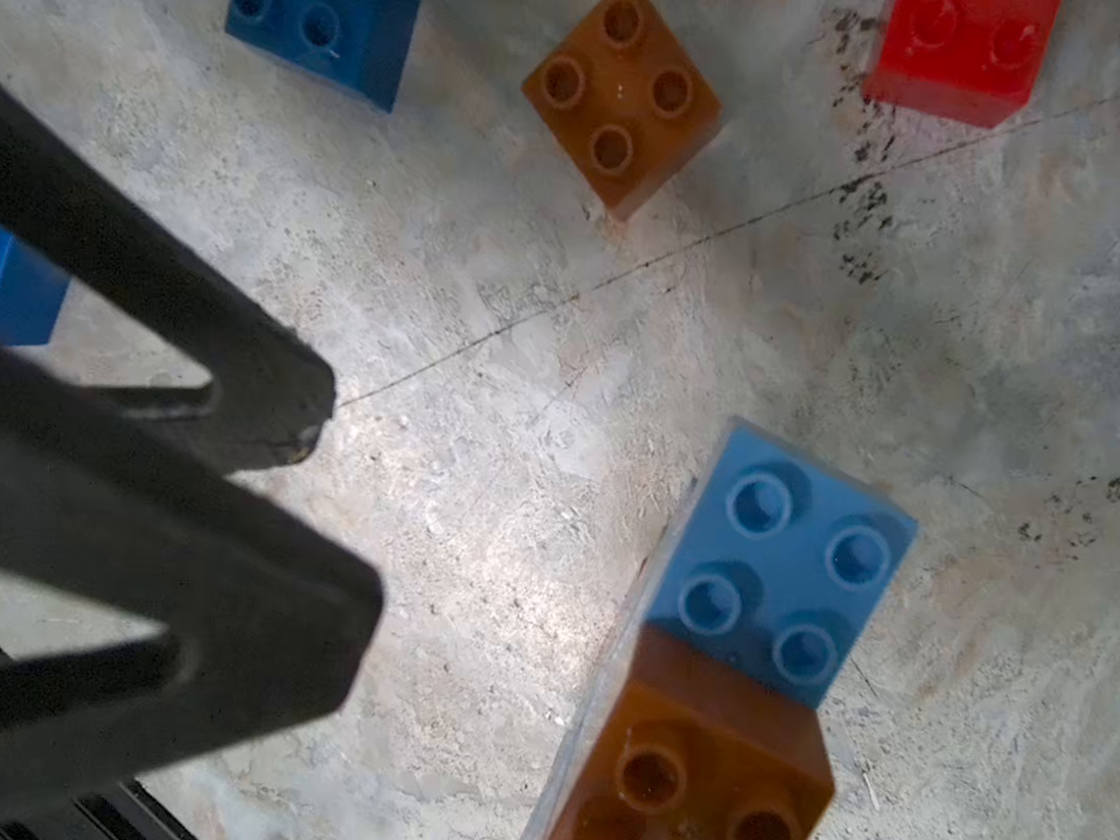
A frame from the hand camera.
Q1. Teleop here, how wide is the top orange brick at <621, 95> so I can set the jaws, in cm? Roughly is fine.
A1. 3 centimetres

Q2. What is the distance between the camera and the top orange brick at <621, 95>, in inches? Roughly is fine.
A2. 6 inches

